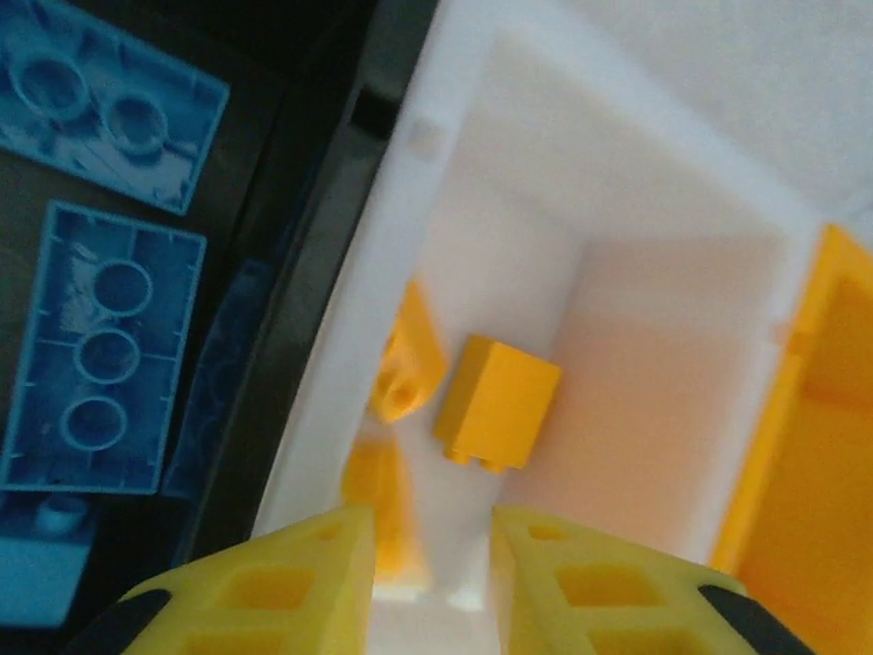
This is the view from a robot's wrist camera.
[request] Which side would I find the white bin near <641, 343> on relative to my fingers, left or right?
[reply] Right for the white bin near <641, 343>.
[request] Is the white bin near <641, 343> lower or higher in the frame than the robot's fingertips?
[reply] The white bin near <641, 343> is higher in the frame.
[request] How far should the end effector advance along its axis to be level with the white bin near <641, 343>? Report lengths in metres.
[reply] About 0.083 m, forward only.
